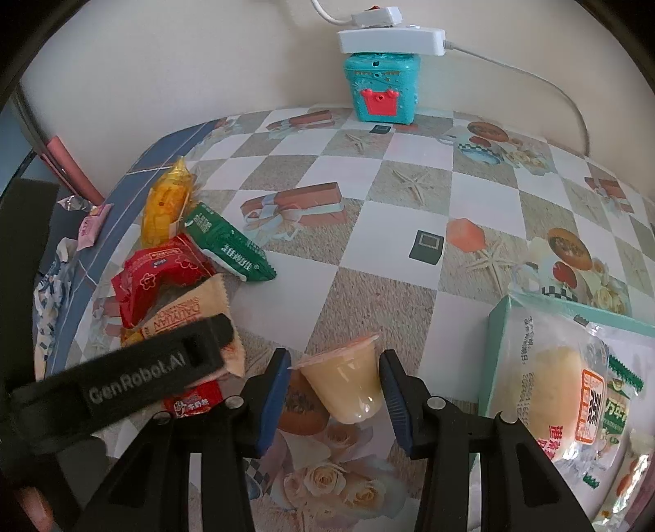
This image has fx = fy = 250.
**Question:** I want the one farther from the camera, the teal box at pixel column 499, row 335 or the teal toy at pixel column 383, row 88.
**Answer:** teal toy

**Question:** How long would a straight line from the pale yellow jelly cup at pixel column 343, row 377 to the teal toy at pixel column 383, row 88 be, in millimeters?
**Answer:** 276

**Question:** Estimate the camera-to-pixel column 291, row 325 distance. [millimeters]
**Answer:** 156

